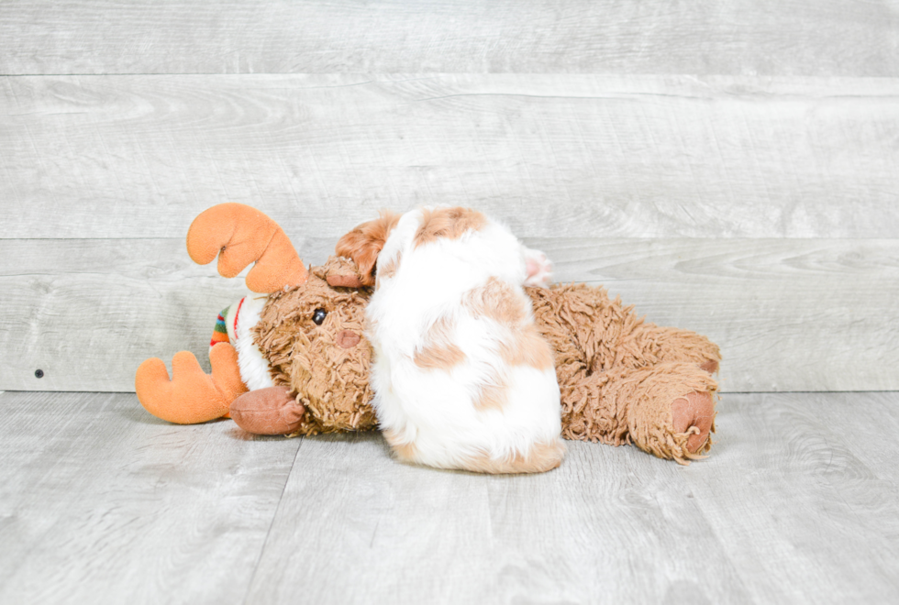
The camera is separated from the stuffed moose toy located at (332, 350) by 74 cm.
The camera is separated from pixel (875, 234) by 89 cm.
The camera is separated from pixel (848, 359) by 92 cm.
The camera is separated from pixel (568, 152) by 85 cm.
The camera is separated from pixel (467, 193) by 85 cm.
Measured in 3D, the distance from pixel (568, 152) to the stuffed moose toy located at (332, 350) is 27 cm.
